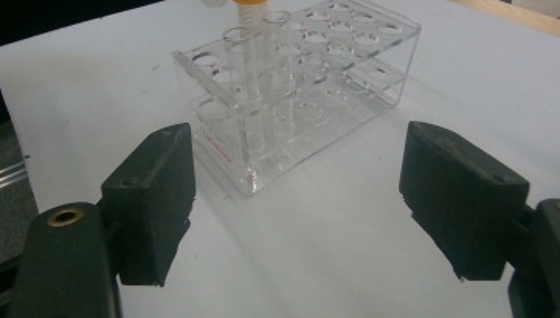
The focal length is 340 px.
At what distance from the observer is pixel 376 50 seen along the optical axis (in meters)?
0.220

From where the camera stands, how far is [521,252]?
6.7 cm

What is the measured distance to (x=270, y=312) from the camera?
176 millimetres

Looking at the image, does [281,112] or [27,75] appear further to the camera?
[27,75]

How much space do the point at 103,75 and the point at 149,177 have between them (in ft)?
1.011

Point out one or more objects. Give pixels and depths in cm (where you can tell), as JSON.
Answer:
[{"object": "tube", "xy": [252, 56], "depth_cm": 19.0}, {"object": "clear rack", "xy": [311, 78]}]

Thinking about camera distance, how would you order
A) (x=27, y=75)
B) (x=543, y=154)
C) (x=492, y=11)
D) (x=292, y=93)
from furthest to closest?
(x=492, y=11) → (x=27, y=75) → (x=543, y=154) → (x=292, y=93)

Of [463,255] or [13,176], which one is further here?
[13,176]

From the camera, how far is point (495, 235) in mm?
73

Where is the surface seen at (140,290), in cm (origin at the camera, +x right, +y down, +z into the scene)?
(-7.7, 7.2, 18.5)

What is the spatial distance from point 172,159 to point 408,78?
0.284 metres

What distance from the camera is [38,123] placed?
281 mm

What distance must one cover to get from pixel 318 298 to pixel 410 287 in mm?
50

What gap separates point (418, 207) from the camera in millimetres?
89

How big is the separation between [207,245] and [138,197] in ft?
0.463

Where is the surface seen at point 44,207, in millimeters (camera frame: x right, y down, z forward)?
(-159, 32, 224)

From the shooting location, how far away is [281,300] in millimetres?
181

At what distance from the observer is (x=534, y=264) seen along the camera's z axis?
2.51 inches
